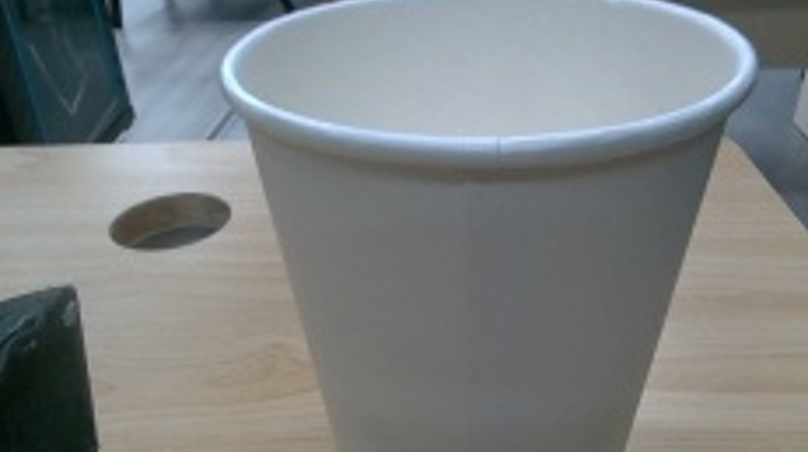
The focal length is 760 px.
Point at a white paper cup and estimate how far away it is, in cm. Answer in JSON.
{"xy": [487, 120], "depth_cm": 16.8}
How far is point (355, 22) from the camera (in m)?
0.157
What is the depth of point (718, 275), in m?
0.262
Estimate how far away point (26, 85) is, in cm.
156.1
